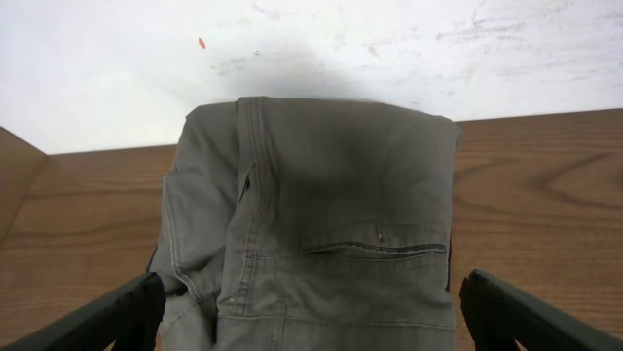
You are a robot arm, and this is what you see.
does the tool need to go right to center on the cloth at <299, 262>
No.
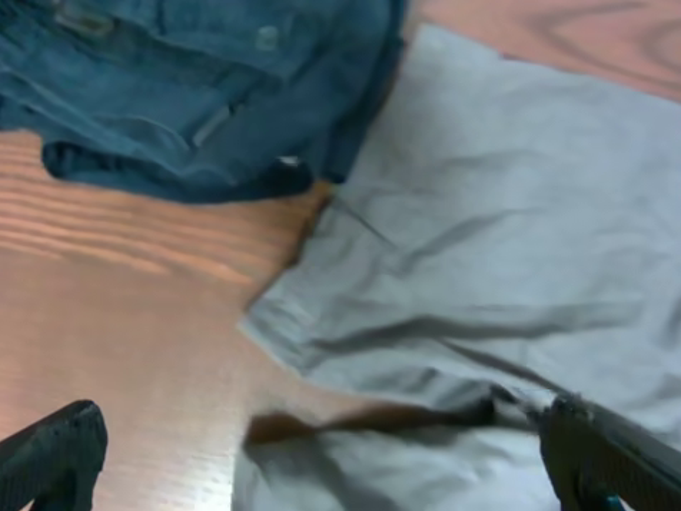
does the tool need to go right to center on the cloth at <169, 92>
No.
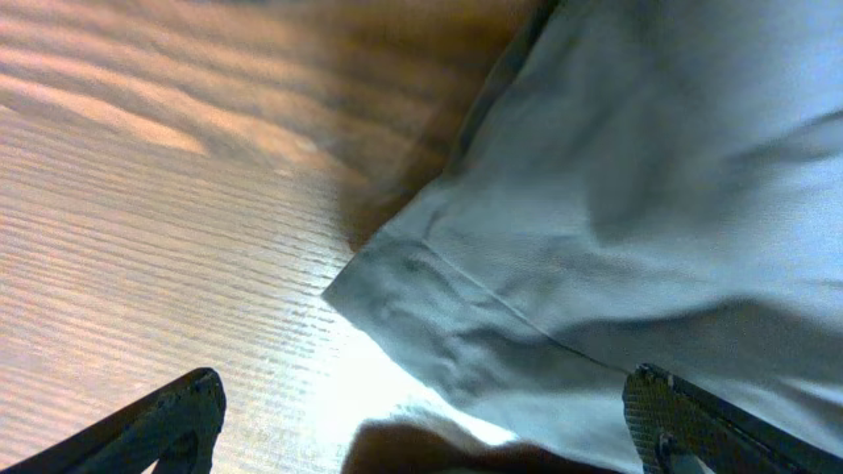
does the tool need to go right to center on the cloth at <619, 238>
Yes.
